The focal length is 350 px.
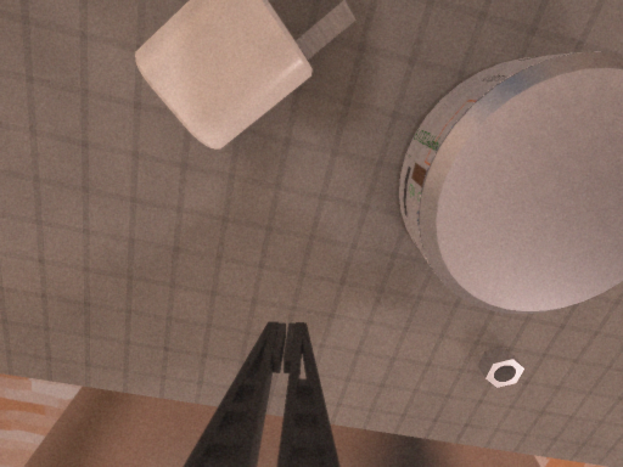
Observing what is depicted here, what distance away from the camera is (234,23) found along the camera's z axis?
97 millimetres

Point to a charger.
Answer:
[230, 62]

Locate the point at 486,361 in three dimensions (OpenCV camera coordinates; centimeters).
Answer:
(8.5, 6.3, 17.3)

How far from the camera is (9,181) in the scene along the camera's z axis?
13.7 cm

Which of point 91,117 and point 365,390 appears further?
point 365,390

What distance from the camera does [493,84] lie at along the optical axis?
100 mm

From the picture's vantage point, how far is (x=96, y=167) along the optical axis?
0.136 meters

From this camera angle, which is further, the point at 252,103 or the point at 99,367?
the point at 99,367

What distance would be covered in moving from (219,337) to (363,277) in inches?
2.92

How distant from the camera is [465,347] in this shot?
0.570ft

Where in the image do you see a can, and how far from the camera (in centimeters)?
(522, 183), 10.5 centimeters

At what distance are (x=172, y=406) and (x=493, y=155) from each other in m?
0.630

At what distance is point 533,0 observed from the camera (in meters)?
0.116

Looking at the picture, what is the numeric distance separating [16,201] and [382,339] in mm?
167

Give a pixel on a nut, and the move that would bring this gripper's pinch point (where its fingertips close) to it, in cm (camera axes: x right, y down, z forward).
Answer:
(503, 373), offset (10.3, 4.0, 6.3)

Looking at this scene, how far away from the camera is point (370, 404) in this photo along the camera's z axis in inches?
7.41

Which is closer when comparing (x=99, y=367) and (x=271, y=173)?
(x=271, y=173)

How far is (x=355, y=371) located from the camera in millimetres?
179

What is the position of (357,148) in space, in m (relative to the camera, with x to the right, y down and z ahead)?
(0.017, -0.032, 0.135)

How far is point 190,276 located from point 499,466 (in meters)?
0.718
